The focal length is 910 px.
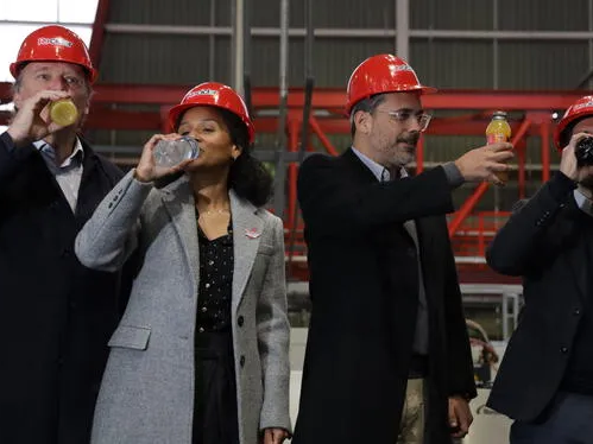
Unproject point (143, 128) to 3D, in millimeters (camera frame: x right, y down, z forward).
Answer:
(-2207, -1344, 13223)

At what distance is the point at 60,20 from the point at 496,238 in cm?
1531

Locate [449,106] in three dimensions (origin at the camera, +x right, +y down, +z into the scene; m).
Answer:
(2.02, -1.52, 11.96)

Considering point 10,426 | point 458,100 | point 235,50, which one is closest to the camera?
point 10,426

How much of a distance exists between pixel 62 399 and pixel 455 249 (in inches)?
454

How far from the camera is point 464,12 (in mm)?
17090

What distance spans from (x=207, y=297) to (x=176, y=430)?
0.40 metres

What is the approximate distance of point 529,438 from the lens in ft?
9.62

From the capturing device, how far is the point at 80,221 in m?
2.73

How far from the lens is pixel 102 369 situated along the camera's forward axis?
108 inches

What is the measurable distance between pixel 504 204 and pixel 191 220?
47.0 ft

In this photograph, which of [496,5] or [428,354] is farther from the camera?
[496,5]

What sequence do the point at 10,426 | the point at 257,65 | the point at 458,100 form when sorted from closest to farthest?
the point at 10,426, the point at 458,100, the point at 257,65

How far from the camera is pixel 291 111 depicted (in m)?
11.7

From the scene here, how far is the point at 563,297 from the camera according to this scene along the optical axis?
2.93 metres

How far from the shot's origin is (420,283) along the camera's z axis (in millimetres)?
2865

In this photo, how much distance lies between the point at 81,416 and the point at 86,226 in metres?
0.55

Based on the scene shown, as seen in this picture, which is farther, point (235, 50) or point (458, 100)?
point (458, 100)

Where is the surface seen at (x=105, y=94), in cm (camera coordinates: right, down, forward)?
(-267, -179, 1285)

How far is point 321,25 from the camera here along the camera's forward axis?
17.0 metres

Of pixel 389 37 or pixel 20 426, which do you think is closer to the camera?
pixel 20 426

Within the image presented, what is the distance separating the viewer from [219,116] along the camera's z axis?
3.03m

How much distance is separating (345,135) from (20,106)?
14.4 metres
